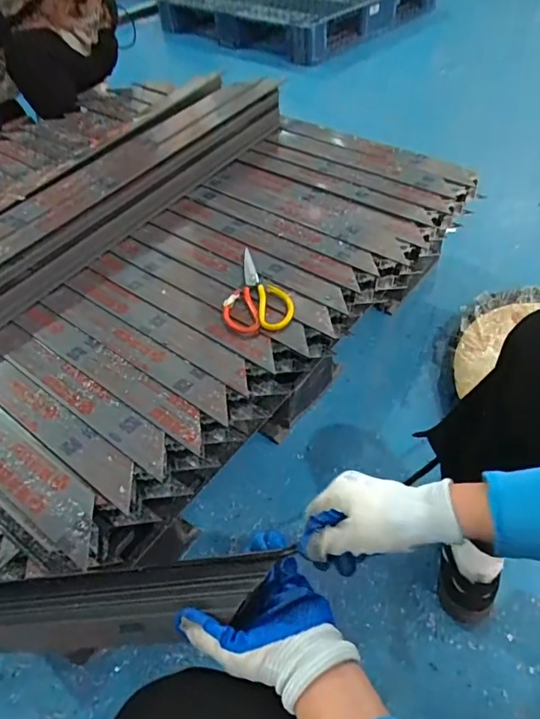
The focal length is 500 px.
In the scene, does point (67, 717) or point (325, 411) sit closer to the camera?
point (67, 717)

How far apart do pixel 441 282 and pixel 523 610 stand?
2.651 feet

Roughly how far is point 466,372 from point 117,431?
66.0 cm

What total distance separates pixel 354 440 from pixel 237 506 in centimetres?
25.6

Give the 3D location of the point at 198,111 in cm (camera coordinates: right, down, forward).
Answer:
(-18.4, -64.2, 130.0)

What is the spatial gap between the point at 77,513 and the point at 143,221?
605 mm

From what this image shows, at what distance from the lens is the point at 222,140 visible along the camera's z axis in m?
1.115

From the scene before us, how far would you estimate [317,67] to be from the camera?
7.302 feet

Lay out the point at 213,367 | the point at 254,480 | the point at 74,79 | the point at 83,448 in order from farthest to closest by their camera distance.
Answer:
the point at 74,79, the point at 254,480, the point at 213,367, the point at 83,448

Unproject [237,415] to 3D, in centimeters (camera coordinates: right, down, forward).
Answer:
(-5.1, 8.6, 77.5)

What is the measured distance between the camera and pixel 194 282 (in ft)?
2.890

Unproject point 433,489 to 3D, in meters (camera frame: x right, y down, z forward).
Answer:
(0.141, 0.112, 0.433)

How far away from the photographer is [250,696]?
37.6cm

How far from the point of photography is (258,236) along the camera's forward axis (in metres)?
0.957

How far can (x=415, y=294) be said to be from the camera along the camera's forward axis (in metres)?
1.242

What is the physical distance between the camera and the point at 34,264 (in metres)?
0.889

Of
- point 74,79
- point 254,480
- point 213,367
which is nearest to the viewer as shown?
point 213,367

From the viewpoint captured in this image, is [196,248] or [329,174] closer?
[196,248]

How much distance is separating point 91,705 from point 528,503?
67.5cm

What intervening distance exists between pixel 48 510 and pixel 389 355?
2.435 ft

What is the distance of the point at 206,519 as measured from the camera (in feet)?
2.934

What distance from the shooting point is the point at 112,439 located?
684mm

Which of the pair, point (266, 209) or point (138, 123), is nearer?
point (266, 209)
